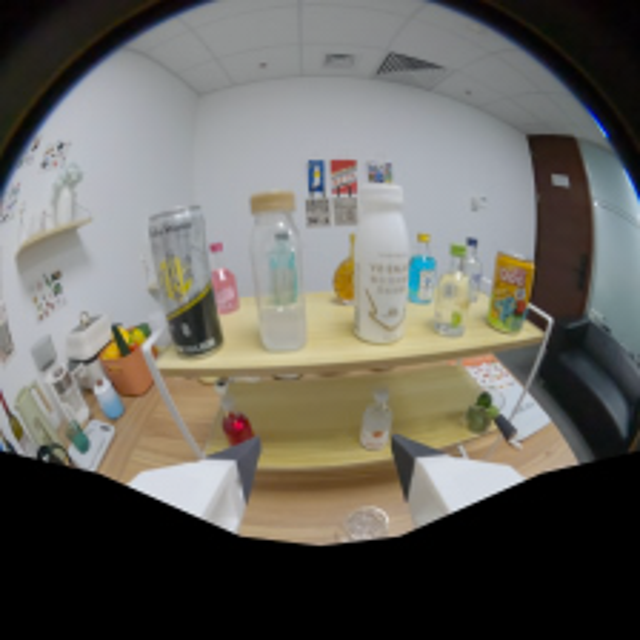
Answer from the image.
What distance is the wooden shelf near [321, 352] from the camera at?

The depth is 23.2 cm.

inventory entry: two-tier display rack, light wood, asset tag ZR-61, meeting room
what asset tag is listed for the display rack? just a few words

ZR-61

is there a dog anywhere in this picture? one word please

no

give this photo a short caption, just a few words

drinks on a two-tier wooden rack

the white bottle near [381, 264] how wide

The white bottle near [381, 264]: about 4.6 cm.

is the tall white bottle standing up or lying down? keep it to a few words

standing upright

